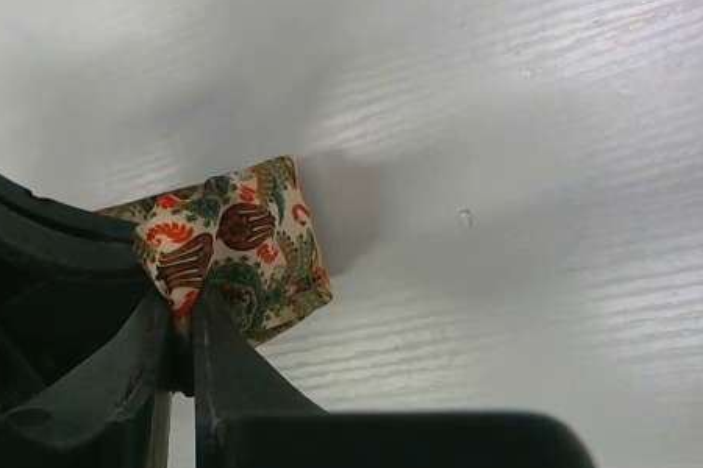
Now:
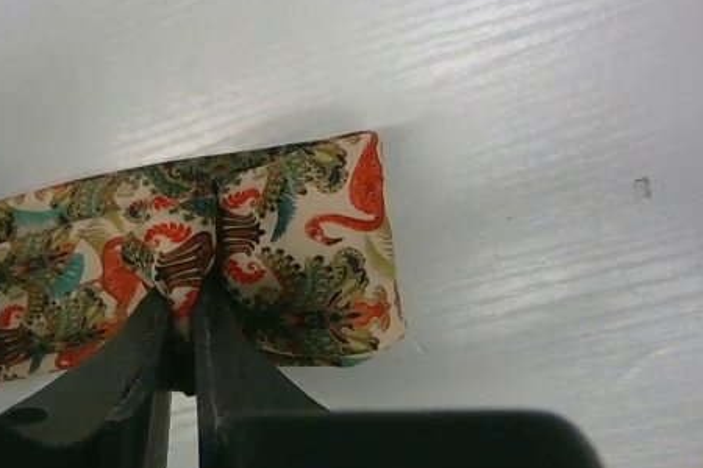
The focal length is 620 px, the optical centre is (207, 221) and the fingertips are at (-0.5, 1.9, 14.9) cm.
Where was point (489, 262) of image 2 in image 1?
[365, 264]
